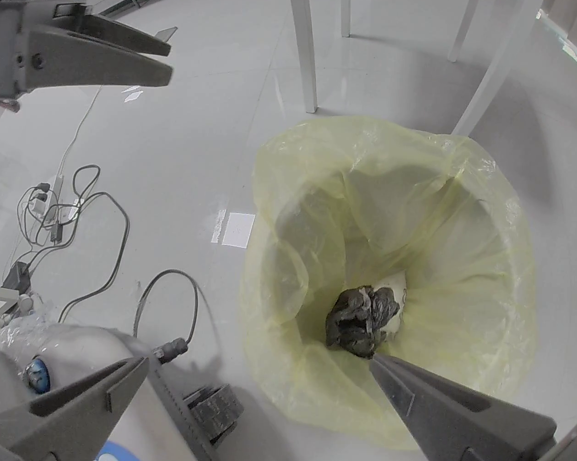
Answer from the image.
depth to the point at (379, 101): 52.7 centimeters.
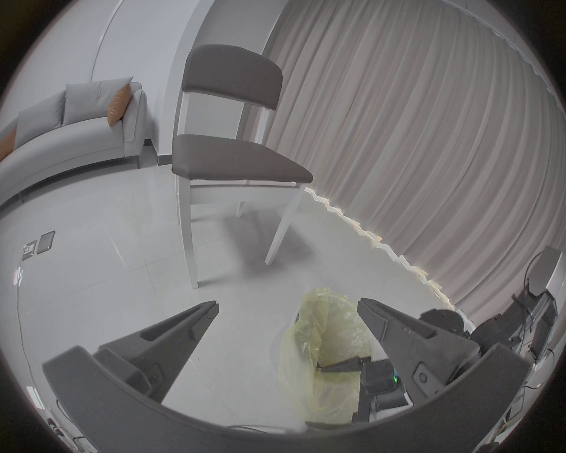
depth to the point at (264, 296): 56.8 centimeters.
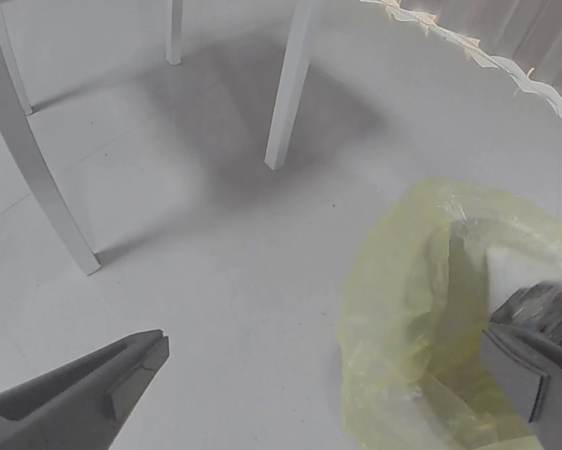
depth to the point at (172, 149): 57.7 centimeters.
